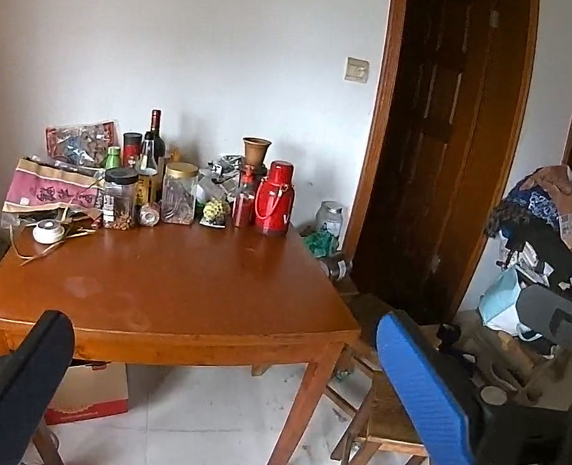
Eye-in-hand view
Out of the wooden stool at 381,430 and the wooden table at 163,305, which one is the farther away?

the wooden stool

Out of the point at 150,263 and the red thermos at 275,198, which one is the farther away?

the red thermos at 275,198

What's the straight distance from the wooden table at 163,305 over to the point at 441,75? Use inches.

about 77.9 in

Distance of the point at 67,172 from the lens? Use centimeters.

about 94.8 cm

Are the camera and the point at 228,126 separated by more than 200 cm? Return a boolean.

false

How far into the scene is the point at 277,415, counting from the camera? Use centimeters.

about 135.2 cm

